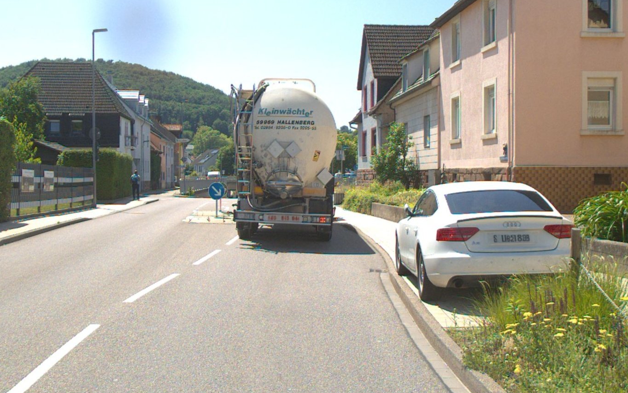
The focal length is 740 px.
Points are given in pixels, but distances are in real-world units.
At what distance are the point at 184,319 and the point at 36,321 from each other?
1572mm

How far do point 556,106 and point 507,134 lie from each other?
1.73 meters

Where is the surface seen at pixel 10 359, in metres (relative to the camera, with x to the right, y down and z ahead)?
(-2.51, 1.29, 6.07)

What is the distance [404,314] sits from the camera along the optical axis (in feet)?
29.4

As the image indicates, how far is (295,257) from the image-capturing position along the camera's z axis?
15344mm

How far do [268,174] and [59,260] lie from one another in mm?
5477

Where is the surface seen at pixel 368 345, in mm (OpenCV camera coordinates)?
(507, 1332, 7075)

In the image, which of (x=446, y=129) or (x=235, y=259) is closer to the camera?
(x=235, y=259)

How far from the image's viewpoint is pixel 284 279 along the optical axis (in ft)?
38.8

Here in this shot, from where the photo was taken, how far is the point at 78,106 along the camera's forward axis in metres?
63.5

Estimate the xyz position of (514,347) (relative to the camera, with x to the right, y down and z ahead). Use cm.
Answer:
(165, 118, 625)

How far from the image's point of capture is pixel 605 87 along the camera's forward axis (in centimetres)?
2350

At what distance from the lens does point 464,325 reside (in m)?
7.57

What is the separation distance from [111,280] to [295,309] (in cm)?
349

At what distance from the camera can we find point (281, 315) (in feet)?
28.2

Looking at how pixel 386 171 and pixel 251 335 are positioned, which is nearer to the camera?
pixel 251 335

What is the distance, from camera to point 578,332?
18.3ft

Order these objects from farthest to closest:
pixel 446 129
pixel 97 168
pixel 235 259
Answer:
1. pixel 97 168
2. pixel 446 129
3. pixel 235 259

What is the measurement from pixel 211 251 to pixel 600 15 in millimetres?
17876

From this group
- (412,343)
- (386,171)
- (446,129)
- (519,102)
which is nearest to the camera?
(412,343)

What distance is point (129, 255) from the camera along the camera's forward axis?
14685 mm

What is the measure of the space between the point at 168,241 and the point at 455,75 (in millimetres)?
15304
